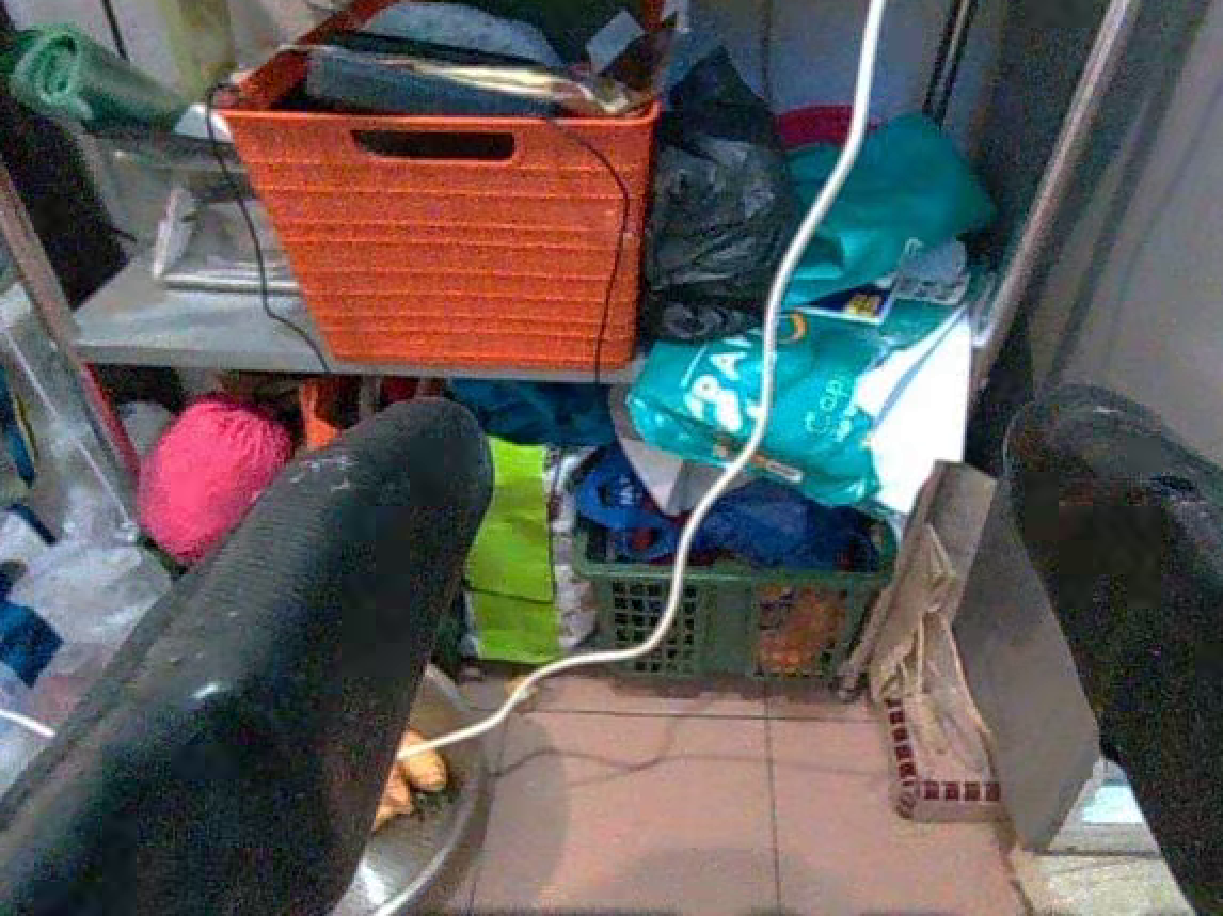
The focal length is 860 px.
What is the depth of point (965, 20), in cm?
84.0
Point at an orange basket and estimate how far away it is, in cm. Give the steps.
Position in the image: (453, 242)
Endpoints: (263, 201), (640, 240)
Apparent size = √((640 − 263)² + (240 − 201)²) = 379 px
True size ≈ 26.4 cm
Depth = focal length × true size ÷ apparent size = 860 × 26.4 ÷ 379 = 59.9 cm
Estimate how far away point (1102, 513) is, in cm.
8.0
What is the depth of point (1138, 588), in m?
0.075
